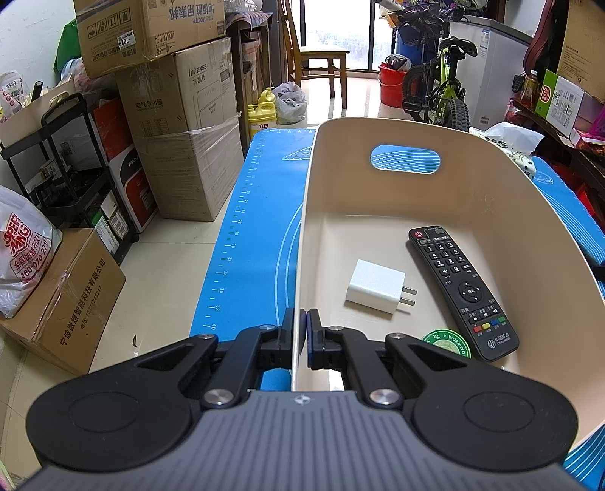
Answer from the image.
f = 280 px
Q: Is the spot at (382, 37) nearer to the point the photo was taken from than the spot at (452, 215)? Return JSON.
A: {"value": false}
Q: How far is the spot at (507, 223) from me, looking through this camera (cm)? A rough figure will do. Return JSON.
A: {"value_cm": 23}
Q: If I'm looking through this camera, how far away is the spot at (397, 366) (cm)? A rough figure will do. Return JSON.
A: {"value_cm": 8}
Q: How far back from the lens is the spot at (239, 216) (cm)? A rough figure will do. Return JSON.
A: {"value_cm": 34}
